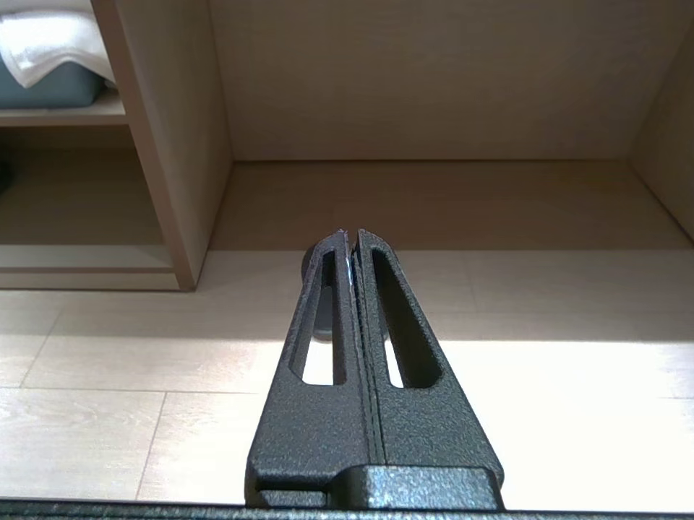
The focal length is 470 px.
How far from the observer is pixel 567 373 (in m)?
0.900

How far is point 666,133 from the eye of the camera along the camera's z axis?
4.097 feet

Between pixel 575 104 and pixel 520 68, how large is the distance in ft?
0.645

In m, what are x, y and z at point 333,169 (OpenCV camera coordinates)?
(-0.039, -0.262, 1.358)

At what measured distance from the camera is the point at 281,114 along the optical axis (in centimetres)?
128.7

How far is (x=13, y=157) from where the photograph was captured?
4.116 ft

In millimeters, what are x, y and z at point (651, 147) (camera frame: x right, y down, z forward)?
(801, -297, 1304)

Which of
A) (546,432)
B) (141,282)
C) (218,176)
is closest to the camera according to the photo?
(546,432)

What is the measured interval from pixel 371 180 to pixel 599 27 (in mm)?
643

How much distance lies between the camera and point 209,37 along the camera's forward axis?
3.589 ft

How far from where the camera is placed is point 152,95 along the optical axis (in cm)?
75.0

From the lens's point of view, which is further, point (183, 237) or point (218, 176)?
point (218, 176)

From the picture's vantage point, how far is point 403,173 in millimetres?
1351

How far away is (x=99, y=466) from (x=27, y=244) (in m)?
0.565

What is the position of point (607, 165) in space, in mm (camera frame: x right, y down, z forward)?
(735, -268, 1392)

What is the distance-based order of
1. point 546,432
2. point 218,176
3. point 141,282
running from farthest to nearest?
point 218,176
point 141,282
point 546,432

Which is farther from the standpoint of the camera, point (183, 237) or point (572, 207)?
point (572, 207)

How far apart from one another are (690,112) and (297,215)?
3.161 feet

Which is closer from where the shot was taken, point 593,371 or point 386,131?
point 593,371

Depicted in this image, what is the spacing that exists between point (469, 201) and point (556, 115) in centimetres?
34.2

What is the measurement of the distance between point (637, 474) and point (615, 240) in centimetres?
57.6

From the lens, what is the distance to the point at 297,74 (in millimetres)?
1214

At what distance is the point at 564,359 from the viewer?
3.020ft
